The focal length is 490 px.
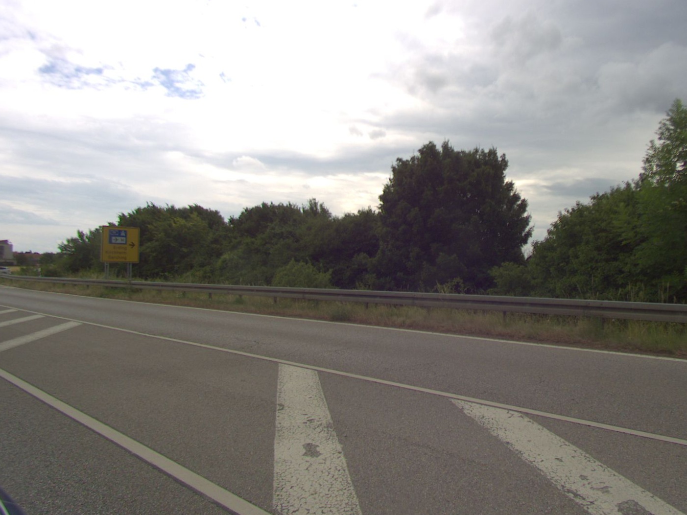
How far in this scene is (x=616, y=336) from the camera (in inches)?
310

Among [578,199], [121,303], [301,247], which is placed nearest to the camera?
[578,199]

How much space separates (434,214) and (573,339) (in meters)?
15.9

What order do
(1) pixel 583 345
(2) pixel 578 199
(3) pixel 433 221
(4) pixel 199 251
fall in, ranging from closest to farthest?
1. (1) pixel 583 345
2. (2) pixel 578 199
3. (3) pixel 433 221
4. (4) pixel 199 251

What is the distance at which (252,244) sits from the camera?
113ft

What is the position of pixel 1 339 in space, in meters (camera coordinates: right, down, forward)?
(-6.96, 1.63, 10.63)

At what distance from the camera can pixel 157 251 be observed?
39.9m

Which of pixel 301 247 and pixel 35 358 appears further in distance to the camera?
pixel 301 247

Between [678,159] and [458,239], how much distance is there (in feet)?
42.8

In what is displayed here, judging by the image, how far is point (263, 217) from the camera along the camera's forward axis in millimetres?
38821

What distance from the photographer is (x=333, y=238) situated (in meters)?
29.3

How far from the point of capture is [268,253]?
33.4 m

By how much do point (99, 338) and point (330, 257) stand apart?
65.3 ft

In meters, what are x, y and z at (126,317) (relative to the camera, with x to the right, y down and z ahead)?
(-6.24, 1.69, 14.73)

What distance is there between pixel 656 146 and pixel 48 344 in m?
13.5

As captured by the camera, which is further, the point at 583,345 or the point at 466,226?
the point at 466,226

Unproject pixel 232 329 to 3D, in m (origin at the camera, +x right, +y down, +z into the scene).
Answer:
(-2.53, 1.60, 11.54)

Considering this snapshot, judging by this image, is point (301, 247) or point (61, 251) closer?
point (301, 247)

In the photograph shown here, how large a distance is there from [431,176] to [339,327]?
50.5 feet

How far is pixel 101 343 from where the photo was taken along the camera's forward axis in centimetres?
981

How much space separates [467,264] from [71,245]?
44.5m

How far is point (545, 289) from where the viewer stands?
14.5 meters

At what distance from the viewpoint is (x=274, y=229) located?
1378 inches
